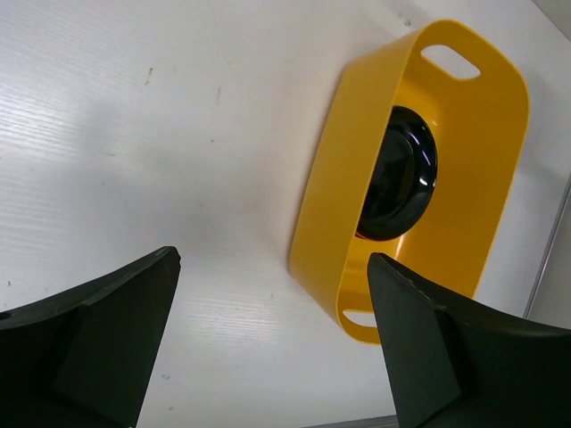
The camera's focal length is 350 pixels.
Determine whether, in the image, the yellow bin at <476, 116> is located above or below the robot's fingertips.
In the image, the yellow bin at <476, 116> is above the robot's fingertips.

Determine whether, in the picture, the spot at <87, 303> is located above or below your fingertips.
The spot at <87, 303> appears below the fingertips in the picture.

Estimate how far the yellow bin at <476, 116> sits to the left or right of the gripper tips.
To be in line with the yellow bin at <476, 116>, the fingertips should slide 241 millimetres to the right.

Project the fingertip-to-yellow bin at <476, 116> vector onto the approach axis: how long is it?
The approach depth from the fingertips to the yellow bin at <476, 116> is about 291 millimetres.

